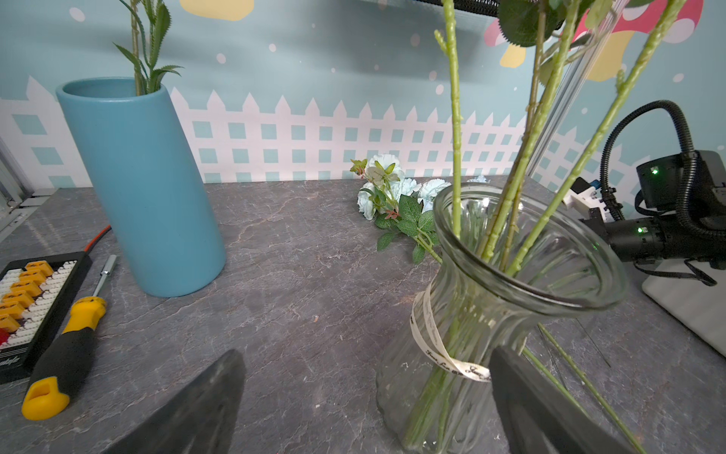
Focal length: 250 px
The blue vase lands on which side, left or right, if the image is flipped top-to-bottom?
Left
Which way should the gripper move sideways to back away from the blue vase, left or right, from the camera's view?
Right
